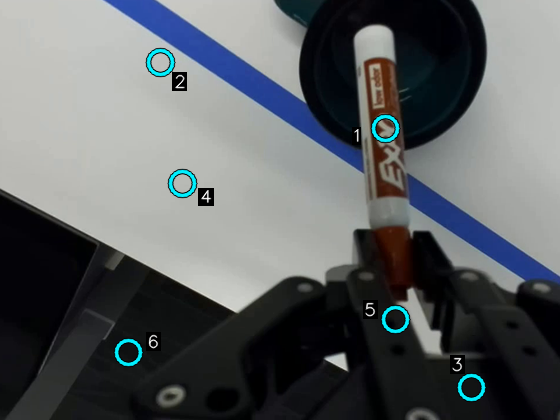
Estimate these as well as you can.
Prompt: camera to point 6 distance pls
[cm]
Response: 181.0

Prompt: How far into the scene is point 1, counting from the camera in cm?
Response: 16.9

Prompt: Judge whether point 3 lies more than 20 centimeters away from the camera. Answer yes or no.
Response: No

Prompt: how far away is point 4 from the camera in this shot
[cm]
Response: 41.4

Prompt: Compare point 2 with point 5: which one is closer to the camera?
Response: point 5

